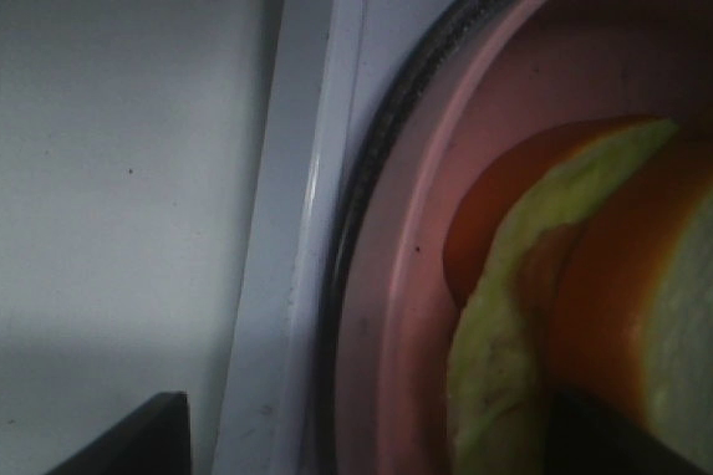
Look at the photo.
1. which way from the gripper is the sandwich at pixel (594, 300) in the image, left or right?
right
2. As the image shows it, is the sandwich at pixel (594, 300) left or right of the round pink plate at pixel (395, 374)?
right
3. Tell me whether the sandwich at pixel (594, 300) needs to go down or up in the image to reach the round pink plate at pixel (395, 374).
down
